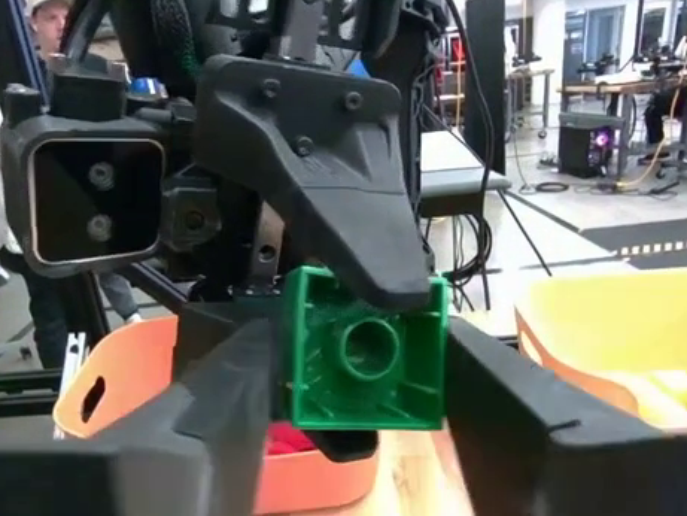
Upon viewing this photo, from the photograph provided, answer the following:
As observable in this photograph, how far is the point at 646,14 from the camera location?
4.532m

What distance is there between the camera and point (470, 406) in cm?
8.3

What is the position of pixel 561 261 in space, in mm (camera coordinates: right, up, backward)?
(1374, -23, -3190)

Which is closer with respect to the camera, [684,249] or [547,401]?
[547,401]

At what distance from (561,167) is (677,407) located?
16.823 ft

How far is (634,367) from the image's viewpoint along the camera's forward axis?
1.770 feet

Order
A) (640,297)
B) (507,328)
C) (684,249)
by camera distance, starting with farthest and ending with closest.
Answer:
(684,249)
(507,328)
(640,297)

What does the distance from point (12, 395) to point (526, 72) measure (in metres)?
5.586

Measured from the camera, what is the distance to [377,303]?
0.095m

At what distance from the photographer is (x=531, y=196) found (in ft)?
15.344

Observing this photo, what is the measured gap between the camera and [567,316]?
0.529 m

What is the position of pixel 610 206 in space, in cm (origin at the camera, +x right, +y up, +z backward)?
(219.6, 42.7, -417.9)

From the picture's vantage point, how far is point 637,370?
0.540 m

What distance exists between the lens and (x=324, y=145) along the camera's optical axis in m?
0.140

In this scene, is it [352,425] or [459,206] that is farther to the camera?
[459,206]

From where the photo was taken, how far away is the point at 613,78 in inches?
184.24

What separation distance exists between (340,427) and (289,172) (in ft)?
0.195

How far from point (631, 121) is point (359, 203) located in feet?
18.033

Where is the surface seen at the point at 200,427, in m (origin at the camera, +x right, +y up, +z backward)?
(-0.019, -0.022, -0.062)

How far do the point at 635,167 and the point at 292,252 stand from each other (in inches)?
219.74

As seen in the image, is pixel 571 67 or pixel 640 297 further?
pixel 571 67

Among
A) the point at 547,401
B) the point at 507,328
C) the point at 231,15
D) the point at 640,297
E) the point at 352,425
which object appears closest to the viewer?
the point at 547,401

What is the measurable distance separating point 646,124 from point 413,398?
5.708m
